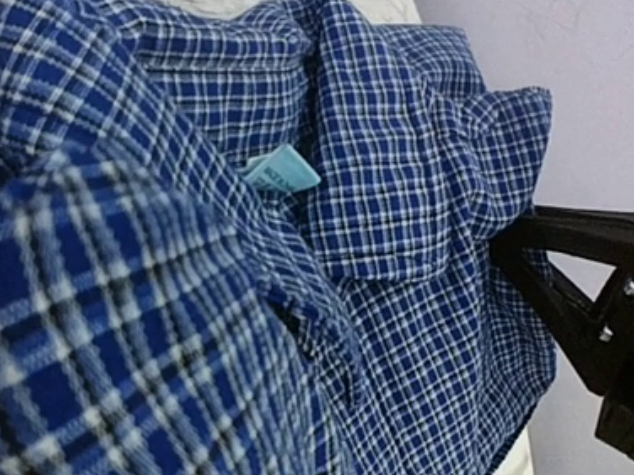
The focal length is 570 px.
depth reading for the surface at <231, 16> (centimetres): 40.6
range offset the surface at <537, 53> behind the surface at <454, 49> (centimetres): 39.7
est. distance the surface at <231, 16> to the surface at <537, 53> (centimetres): 39.1
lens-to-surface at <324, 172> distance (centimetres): 17.1
